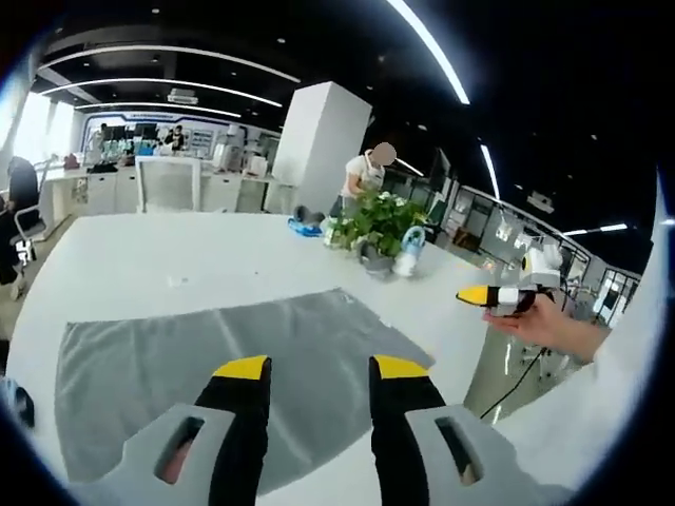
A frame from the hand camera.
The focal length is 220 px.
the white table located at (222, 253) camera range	63.7 cm
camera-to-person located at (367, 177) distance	171.9 cm
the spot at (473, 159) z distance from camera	406.5 cm
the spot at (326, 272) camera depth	72.4 cm
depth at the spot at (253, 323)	40.7 cm
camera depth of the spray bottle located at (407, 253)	83.8 cm
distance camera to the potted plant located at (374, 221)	84.1 cm
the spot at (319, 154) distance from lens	337.1 cm
